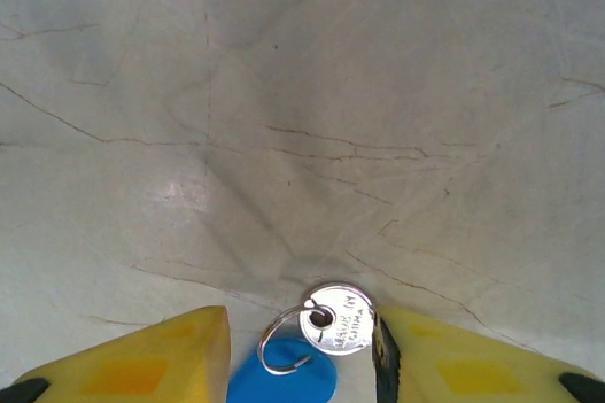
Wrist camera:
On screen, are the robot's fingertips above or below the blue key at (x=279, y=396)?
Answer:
above
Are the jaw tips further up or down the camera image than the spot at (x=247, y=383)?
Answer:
up
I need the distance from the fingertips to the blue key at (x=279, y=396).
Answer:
3 cm
